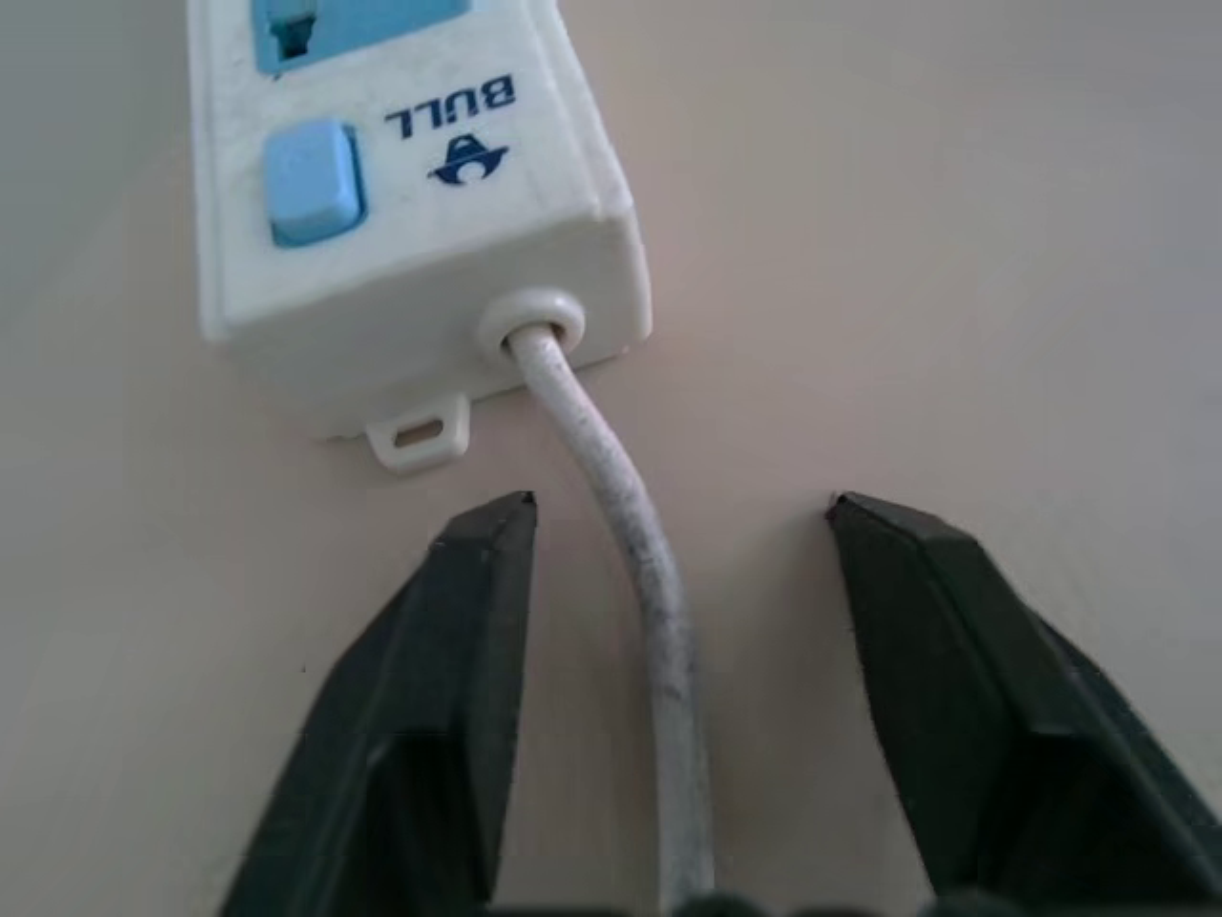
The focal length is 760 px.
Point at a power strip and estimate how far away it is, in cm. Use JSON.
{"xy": [413, 195], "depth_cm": 9.8}
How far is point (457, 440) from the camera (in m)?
0.118
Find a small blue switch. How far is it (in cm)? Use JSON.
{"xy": [312, 170], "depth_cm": 9.8}
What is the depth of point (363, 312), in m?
0.098
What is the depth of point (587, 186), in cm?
9.5
